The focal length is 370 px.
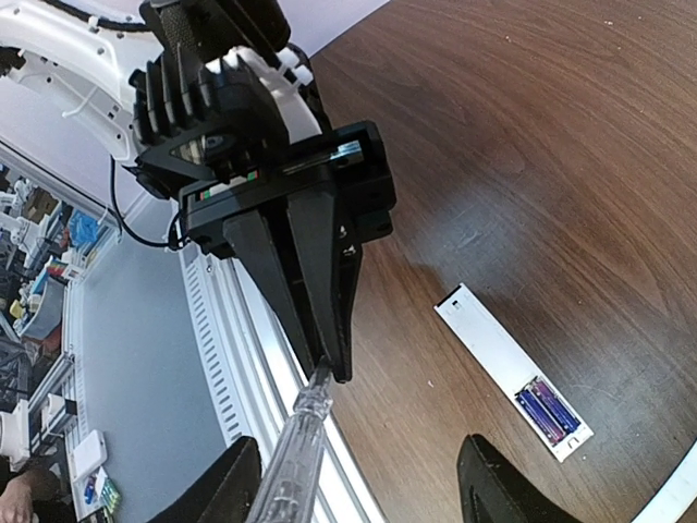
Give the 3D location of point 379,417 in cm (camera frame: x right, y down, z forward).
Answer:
(2.1, 13.0, 28.4)

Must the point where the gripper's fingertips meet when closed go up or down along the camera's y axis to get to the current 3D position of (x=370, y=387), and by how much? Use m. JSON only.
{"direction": "down", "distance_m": 0.053}

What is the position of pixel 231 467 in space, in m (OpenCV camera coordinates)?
(-0.028, 0.048, 0.073)

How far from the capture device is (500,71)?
1.205ft

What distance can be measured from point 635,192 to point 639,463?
0.216m

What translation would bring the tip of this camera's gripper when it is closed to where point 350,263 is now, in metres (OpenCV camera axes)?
(-0.003, -0.053, 0.093)

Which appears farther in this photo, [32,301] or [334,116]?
[32,301]

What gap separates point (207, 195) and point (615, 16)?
1.697 ft

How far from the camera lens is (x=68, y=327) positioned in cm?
65.0

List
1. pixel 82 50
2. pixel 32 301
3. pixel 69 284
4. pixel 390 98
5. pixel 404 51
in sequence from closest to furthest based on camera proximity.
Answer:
pixel 82 50
pixel 390 98
pixel 404 51
pixel 69 284
pixel 32 301

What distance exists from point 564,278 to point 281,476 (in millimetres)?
263

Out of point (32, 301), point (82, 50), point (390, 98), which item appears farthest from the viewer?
point (32, 301)

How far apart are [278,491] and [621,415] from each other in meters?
0.252

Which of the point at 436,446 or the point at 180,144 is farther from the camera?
the point at 436,446

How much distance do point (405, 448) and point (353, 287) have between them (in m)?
0.163

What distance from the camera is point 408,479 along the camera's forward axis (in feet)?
0.825

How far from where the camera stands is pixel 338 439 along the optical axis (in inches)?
11.51

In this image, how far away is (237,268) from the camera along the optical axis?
0.434 meters

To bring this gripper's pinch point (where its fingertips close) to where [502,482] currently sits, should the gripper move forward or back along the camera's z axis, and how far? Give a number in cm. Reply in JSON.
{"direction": "back", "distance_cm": 2.7}

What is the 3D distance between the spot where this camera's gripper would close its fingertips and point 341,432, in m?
0.223

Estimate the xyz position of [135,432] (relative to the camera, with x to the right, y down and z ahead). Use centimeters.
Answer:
(-30.3, 24.0, 41.3)

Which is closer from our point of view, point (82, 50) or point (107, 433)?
point (82, 50)

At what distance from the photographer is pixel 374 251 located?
35.2 cm

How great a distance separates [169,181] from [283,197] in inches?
13.70

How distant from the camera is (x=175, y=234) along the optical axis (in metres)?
0.534

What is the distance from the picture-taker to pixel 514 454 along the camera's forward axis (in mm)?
224

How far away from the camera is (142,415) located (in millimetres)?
417
